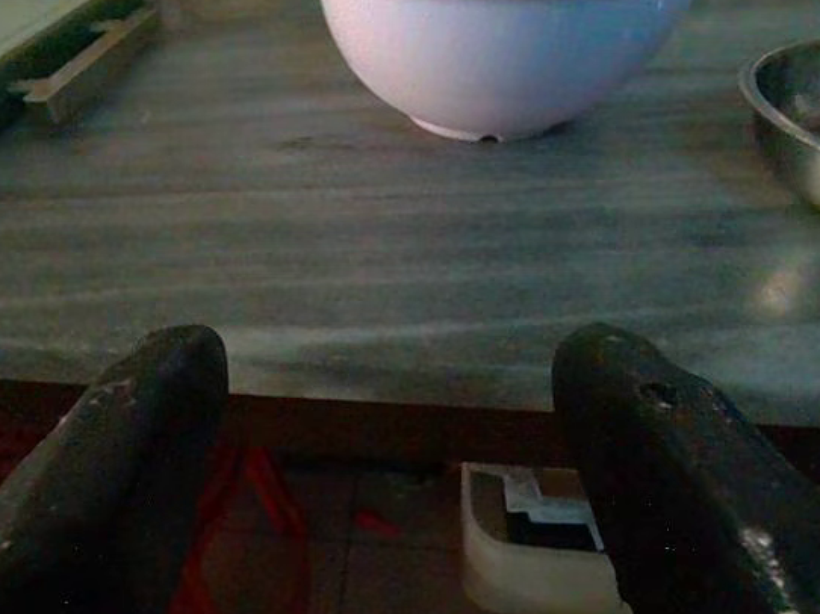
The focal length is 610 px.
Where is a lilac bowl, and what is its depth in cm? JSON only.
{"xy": [501, 40], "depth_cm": 20.2}
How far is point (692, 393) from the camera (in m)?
0.073
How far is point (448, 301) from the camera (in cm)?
17.8
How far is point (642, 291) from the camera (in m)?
0.181
